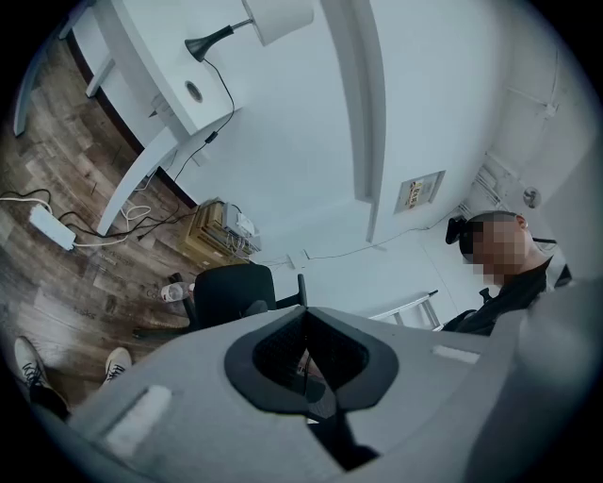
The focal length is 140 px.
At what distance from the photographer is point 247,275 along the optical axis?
1.935ft

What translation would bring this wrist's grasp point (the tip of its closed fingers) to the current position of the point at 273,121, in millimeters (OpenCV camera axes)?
(-170, -674, 524)

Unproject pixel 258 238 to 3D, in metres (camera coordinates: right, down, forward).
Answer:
(-0.370, 0.012, 1.135)

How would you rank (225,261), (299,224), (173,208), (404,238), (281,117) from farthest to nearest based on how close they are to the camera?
(404,238), (299,224), (225,261), (173,208), (281,117)

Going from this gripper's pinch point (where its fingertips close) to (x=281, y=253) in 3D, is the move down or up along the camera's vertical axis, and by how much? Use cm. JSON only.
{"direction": "down", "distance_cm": 12.2}

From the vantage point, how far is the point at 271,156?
2.594 ft

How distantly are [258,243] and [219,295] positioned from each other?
2.424ft

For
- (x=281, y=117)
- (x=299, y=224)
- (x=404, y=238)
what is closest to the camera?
(x=281, y=117)

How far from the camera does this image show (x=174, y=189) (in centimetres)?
77.0

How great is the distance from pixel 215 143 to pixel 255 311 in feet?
2.892

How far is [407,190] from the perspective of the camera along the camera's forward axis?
1.055 metres

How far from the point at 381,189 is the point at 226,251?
1232mm

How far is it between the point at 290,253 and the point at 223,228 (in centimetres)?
82.0

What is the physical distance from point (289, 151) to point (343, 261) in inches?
50.38

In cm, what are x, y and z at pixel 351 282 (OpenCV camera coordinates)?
(52.8, 50.5, 148.6)

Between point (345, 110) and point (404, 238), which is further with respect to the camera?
point (404, 238)

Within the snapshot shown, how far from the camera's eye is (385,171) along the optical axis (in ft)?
2.764

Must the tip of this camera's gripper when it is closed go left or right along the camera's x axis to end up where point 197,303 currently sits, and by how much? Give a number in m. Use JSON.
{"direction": "left", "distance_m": 0.321}

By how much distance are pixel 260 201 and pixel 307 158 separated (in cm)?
46.1

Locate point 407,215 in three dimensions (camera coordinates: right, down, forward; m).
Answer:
(1.102, -0.225, 1.316)

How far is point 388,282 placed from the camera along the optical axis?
1387 mm

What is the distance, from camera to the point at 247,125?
623 mm

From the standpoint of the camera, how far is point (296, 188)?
1.007 metres

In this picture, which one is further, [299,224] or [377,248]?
[377,248]

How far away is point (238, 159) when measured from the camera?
29.98 inches

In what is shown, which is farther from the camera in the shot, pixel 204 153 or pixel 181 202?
pixel 181 202

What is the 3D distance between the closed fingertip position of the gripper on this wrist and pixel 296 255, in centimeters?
145.1
